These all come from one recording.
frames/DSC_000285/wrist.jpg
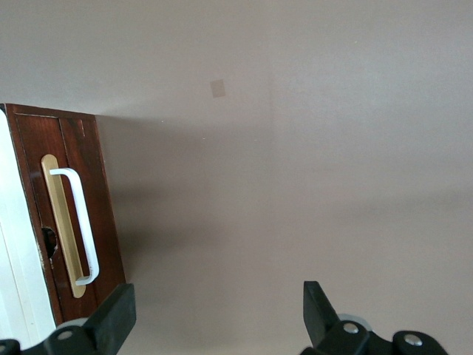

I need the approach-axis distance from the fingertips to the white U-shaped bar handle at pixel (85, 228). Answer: 9.2 inches
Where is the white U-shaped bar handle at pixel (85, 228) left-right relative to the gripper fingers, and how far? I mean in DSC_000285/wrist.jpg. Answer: Left: 8.0 inches
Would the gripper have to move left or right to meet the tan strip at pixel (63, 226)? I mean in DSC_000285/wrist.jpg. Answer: Left
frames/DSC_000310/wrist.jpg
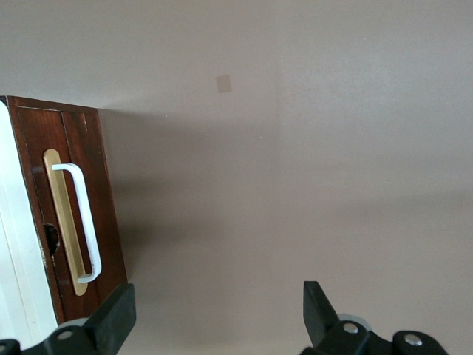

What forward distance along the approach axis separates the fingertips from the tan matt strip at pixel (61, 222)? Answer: 8.3 inches
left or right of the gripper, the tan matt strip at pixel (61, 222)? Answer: Left
